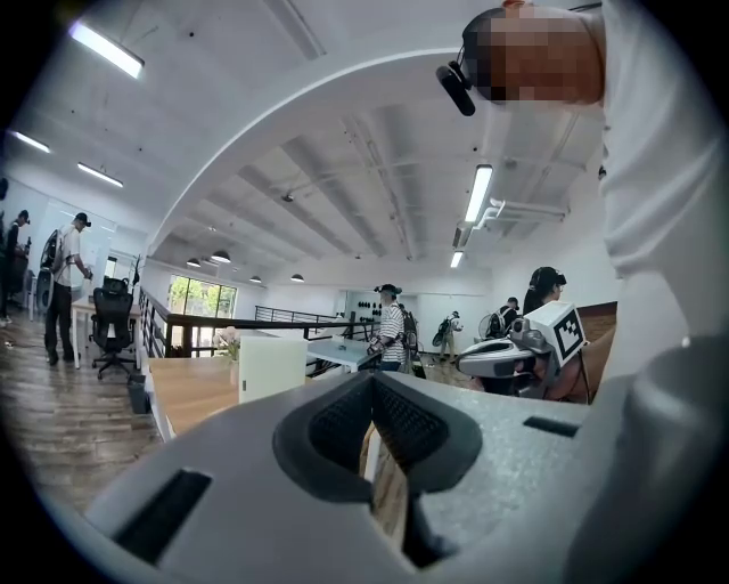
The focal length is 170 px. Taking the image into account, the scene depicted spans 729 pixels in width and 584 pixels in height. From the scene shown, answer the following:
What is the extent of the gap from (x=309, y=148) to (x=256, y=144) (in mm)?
2044

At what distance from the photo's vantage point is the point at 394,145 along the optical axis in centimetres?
201.9

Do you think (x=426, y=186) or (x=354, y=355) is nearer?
(x=354, y=355)

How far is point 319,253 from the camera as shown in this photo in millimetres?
7059

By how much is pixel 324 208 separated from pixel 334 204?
29.33 inches

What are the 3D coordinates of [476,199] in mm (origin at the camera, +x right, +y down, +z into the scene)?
(1533, -1247, 1985)

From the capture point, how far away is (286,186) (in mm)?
3322

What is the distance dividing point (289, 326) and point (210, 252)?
711.9cm

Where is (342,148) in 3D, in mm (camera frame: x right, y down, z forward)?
(-380, -2231, 2279)

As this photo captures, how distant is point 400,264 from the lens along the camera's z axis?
6521mm

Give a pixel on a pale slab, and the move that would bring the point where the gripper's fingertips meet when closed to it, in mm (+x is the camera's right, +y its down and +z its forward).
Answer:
(271, 364), offset (-344, 216, 429)

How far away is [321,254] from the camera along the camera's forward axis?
23.305 ft

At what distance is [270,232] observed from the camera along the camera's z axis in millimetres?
5126

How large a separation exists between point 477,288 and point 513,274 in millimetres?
1647

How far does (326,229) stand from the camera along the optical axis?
5453 millimetres

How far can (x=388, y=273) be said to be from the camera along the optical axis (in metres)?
6.55

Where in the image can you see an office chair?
(111, 324)

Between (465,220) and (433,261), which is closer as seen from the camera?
(465,220)

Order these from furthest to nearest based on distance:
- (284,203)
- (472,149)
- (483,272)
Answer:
(483,272) > (284,203) > (472,149)
